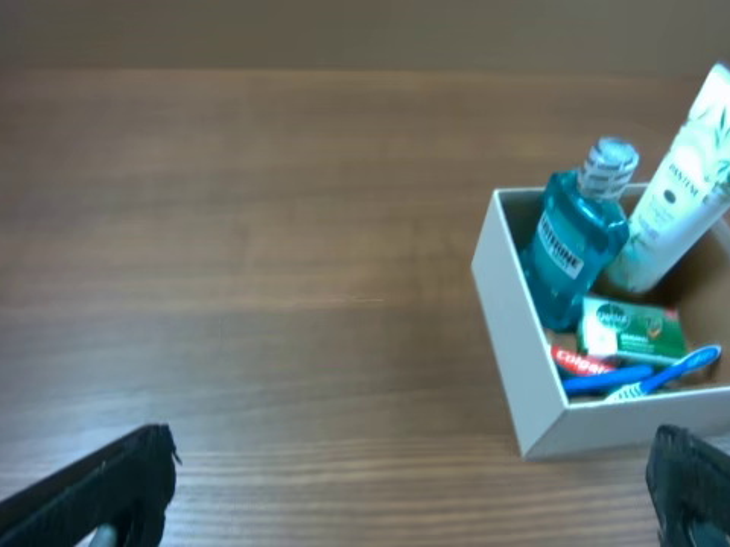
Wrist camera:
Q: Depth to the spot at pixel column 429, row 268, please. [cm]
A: roughly 46.6 cm
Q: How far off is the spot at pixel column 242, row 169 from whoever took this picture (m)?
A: roughly 0.546 m
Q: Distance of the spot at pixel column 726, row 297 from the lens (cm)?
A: roughly 36.7 cm
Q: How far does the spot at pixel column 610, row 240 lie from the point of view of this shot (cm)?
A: roughly 32.8 cm
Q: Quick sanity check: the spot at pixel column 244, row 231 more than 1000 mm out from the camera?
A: nope
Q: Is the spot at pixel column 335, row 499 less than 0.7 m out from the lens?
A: yep
